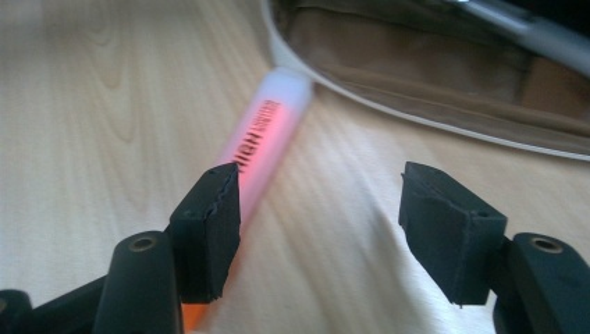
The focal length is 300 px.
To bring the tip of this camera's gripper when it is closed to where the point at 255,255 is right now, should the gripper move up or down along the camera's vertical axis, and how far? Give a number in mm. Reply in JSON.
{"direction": "down", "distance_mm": 30}

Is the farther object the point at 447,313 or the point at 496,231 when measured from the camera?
the point at 447,313

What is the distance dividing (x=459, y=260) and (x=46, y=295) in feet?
0.52

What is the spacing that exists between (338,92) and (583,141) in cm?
10.8

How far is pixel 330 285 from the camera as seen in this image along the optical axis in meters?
0.12

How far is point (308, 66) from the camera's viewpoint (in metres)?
0.15

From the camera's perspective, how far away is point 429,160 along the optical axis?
0.13m

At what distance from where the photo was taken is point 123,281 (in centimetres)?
5.5

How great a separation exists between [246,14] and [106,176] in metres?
0.12

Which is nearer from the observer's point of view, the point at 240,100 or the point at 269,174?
the point at 269,174

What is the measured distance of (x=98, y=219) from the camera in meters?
0.14

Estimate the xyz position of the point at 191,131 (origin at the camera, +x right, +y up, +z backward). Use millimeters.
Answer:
(-52, 18, -153)

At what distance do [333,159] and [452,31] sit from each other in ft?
0.29

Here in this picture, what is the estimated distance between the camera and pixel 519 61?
13.9 cm

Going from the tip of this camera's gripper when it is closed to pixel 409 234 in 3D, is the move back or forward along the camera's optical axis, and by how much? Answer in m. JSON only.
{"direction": "back", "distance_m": 0.021}

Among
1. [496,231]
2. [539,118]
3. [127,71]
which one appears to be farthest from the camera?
[127,71]

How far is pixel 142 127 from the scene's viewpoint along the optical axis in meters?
0.16

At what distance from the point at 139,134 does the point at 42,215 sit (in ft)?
0.19

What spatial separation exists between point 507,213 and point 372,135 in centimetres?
6.3

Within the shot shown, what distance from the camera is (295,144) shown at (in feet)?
0.47

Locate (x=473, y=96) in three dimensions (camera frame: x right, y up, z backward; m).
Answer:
(0.084, 0.033, -0.141)

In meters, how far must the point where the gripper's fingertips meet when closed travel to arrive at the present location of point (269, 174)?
0.03

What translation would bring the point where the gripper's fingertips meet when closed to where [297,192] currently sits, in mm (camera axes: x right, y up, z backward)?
(-8, -5, -22)

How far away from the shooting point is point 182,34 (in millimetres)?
181

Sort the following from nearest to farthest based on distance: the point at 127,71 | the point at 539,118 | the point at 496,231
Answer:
the point at 496,231, the point at 539,118, the point at 127,71

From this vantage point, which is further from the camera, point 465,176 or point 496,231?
point 465,176

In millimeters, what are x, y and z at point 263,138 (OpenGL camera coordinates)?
(-13, 12, -128)
